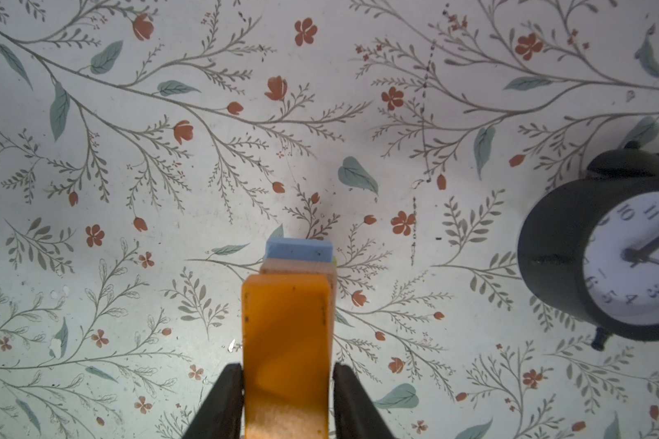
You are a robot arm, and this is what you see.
1. If the camera pans steadily, which direction, right or left, keeps the round black clock in view the longest?
right
2. Is it accurate to tell a viewer of this photo that the yellow block located at column 286, row 313 sits on the right side of the round black clock?
no
3. In 'the round black clock is ___ the camera than the yellow block located at column 286, row 313', which phrase, farther from or closer to, would make the sentence right?
farther from
4. If this image were a map with north pointing up, which of the yellow block located at column 286, row 313 or the round black clock would lie further north?
the round black clock
5. Treated as a south-up map, would the yellow block located at column 286, row 313 lie to the south of the round black clock?
no
